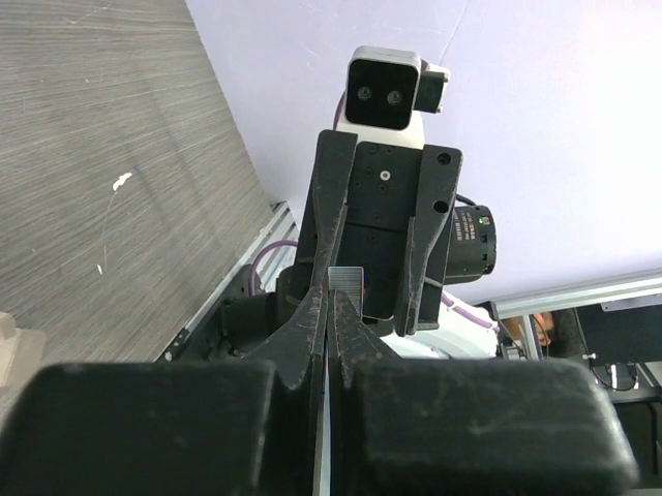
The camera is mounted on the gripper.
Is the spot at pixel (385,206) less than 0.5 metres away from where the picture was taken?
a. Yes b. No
a
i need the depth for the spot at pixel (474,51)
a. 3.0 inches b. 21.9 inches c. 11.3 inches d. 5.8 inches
b
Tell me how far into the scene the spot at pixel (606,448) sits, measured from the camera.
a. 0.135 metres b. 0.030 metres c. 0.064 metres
b
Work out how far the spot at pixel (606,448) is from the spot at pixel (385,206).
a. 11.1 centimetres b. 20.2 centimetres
b
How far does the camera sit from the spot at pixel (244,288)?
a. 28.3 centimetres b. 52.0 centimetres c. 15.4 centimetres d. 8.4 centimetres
b
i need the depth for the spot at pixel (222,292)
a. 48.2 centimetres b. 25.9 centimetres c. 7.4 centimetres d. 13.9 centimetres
a
